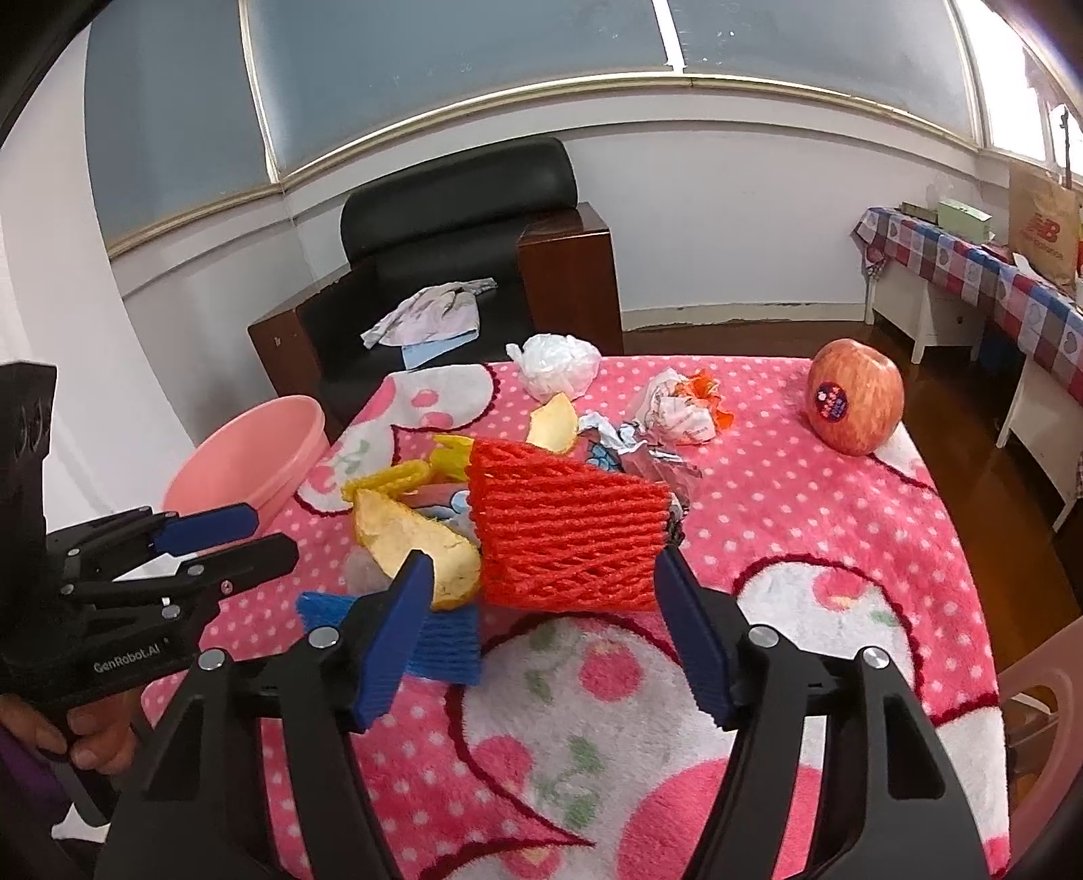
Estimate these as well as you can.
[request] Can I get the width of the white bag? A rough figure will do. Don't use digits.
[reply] two inches
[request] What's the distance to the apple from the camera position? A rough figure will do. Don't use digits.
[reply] nine inches
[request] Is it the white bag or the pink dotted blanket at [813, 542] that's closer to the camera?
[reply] the pink dotted blanket
